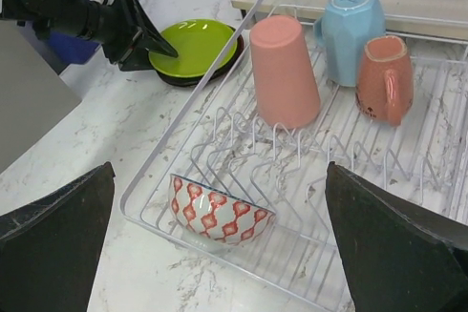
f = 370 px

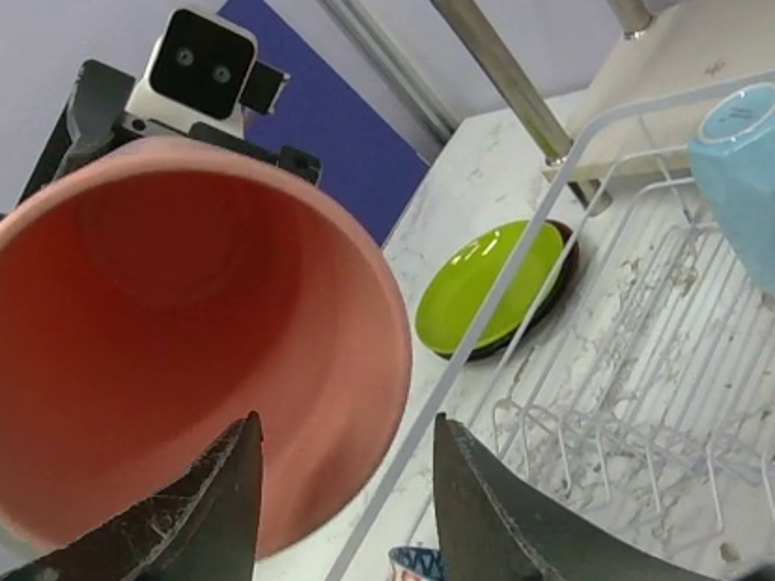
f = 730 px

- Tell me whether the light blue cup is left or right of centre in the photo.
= right
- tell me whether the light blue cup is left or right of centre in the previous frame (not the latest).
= right
